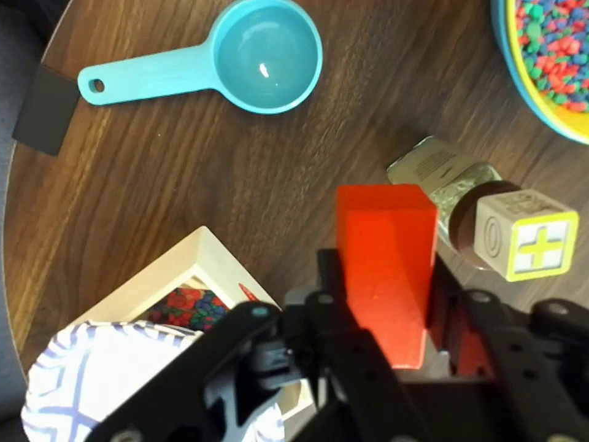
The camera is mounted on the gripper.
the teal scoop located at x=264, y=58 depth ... 25.9 cm.
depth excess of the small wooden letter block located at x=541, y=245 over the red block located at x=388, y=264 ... 3.9 cm.
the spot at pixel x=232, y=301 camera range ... 26.7 cm.
